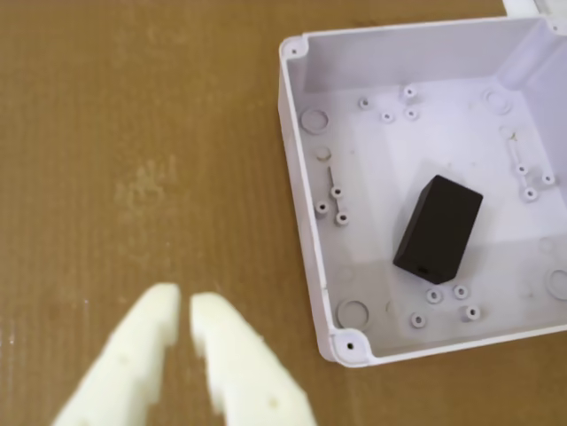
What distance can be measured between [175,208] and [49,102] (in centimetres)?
7.2

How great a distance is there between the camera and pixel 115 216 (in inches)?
11.49

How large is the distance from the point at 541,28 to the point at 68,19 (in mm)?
195

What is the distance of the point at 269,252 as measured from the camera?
28.5 cm

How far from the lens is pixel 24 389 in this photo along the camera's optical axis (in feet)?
0.869

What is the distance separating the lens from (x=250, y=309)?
0.913ft

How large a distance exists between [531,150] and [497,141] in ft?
0.047

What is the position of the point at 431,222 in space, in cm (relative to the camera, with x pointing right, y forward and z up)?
(5.5, 28.0, -0.6)

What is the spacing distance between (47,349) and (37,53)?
0.127m

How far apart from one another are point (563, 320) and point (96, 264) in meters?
0.173

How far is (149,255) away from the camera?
28.4cm

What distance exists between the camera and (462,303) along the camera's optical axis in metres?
0.286

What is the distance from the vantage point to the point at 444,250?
10.89 inches

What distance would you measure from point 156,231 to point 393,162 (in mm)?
98

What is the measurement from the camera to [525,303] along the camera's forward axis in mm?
283

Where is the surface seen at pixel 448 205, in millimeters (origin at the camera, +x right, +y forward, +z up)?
(62, 285, 0)

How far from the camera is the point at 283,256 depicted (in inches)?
11.20

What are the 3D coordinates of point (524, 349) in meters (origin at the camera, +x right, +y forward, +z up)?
(0.091, 0.288, -0.054)
